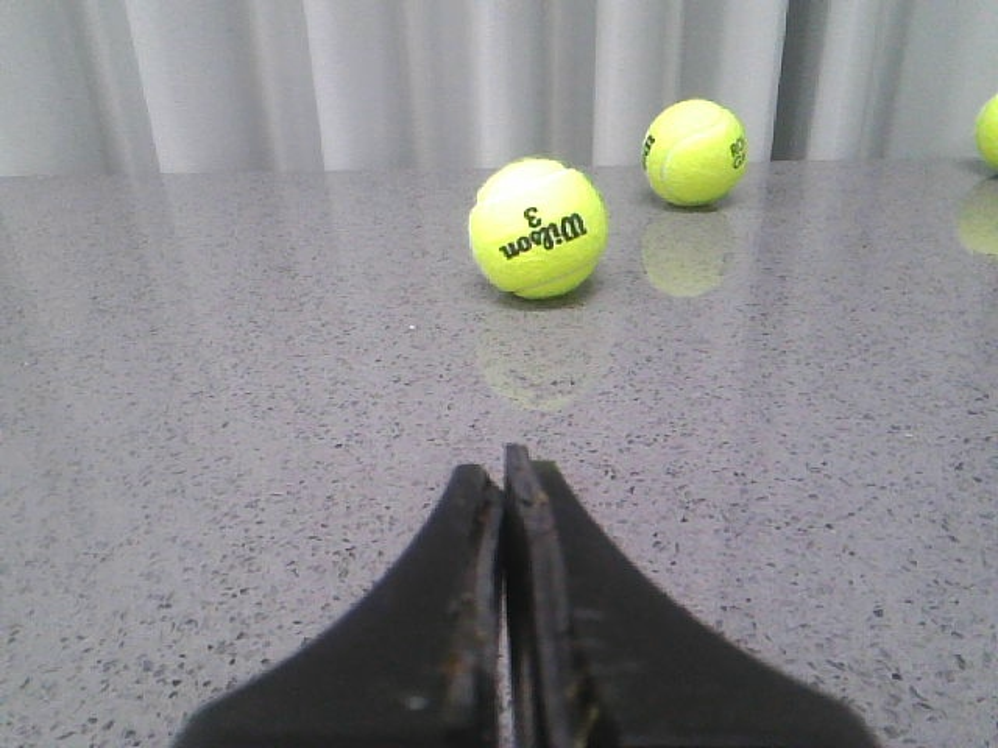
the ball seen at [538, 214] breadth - 6.7 cm
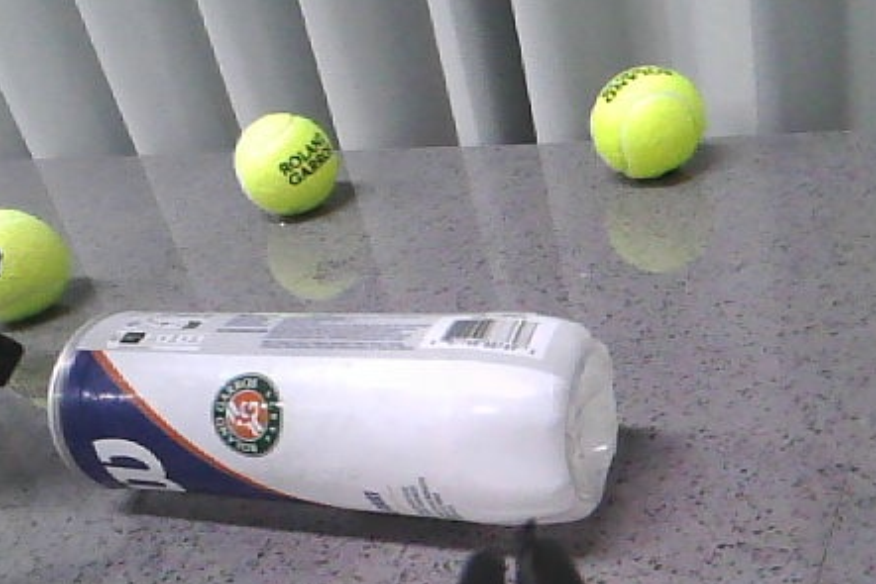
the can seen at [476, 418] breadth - 7.0 cm
